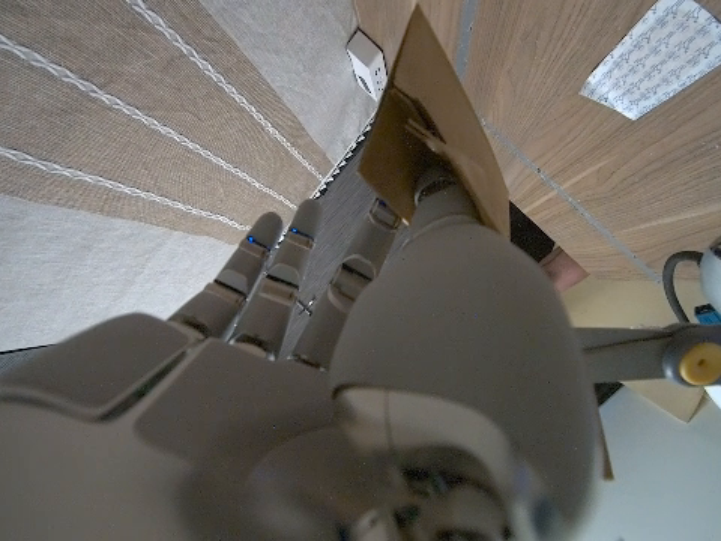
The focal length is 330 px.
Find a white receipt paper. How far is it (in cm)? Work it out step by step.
Pixel: (676, 44)
Edge pixels: (627, 36), (683, 88)
Apparent size = √((683 - 627)² + (88 - 36)²) = 76 px
Actual size ≈ 6.3 cm
Distance from the camera = focal length · actual size / apparent size = 330 · 6.3 / 76 = 27.4 cm
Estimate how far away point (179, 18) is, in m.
0.404
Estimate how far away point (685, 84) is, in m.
0.284
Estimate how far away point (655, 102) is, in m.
0.317
